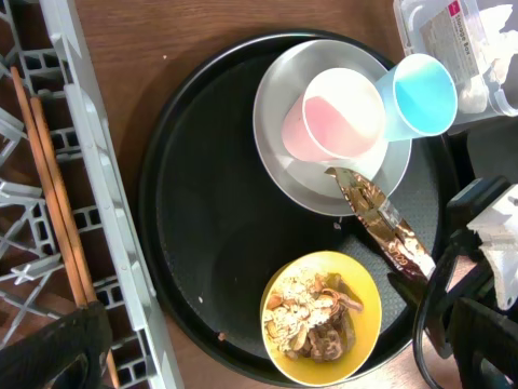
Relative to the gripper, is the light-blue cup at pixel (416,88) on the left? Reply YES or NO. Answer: NO.
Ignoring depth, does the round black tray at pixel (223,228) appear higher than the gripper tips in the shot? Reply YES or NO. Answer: YES.
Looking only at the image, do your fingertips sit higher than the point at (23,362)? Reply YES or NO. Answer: YES.
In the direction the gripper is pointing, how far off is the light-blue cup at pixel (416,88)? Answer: The approach depth from the fingertips to the light-blue cup at pixel (416,88) is about 30.2 cm.
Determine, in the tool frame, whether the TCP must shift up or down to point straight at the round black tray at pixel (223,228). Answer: For pointing at the round black tray at pixel (223,228), the required vertical shift in the end effector's frame is down.
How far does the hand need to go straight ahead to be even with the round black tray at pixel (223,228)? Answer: Moving straight along its axis, the tool tip reaches the level of the round black tray at pixel (223,228) after 22.2 cm.
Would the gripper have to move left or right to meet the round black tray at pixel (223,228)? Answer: The side of the gripper that the round black tray at pixel (223,228) is on is the left.
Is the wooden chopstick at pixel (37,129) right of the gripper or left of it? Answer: The lateral correction needed for the wooden chopstick at pixel (37,129) is to the left.
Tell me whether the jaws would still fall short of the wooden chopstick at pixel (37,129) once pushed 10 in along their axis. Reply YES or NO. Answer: NO.
